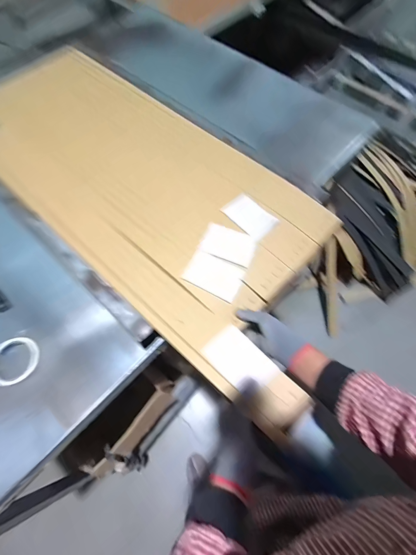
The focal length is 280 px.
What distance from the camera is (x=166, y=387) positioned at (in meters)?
1.039

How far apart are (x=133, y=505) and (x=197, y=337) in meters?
1.386

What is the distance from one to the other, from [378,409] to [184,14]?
1590 mm

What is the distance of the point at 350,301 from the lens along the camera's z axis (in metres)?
1.471

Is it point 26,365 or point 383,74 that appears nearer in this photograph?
point 26,365

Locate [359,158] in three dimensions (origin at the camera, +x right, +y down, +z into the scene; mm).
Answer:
(667, -524, 1257)

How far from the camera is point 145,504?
1.425 m

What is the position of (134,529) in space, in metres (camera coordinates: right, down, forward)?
(-0.348, 1.194, 1.349)

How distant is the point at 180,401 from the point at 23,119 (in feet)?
3.626

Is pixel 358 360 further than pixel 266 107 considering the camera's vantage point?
Yes

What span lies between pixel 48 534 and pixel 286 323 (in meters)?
1.436

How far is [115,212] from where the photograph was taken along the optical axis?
64.6 cm

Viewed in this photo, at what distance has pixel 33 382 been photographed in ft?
1.866

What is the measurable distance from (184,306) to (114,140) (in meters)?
0.482

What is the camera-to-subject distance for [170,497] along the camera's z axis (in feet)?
4.867

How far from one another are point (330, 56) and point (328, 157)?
1.343 meters

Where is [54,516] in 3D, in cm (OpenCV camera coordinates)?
(-64.7, 100.7, 120.1)

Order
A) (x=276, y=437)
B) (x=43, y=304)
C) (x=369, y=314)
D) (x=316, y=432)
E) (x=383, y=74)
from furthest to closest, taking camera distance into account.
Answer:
(x=383, y=74)
(x=369, y=314)
(x=43, y=304)
(x=316, y=432)
(x=276, y=437)

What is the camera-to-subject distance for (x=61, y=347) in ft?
1.987

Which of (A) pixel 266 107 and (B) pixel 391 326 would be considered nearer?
(A) pixel 266 107

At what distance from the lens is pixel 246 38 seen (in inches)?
69.58

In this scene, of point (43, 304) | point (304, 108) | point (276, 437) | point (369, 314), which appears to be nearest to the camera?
point (276, 437)

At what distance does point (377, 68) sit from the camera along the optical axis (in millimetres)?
1658
